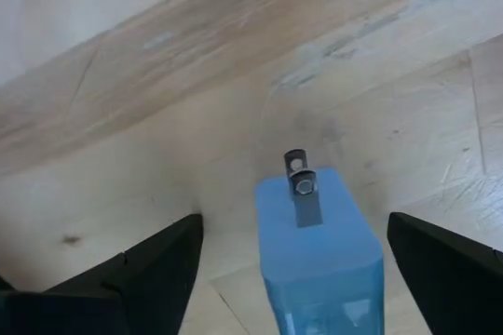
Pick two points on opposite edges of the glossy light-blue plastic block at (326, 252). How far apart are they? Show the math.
Real span: about 3.1 cm
Edge pixels: (260, 257), (381, 249)
Span in the image = sqrt((381 - 260)^2 + (257 - 249)^2) = 121 px
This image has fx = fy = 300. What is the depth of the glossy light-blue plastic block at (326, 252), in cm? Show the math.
Depth = focal length * real span / span in the image = 300 * 3.1 / 121 = 7.7 cm
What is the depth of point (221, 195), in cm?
11.6
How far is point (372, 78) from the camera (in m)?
0.099
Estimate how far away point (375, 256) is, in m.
0.073
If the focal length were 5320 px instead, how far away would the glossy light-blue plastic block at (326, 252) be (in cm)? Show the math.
Depth = focal length * real span / span in the image = 5320 * 3.1 / 121 = 136.3 cm
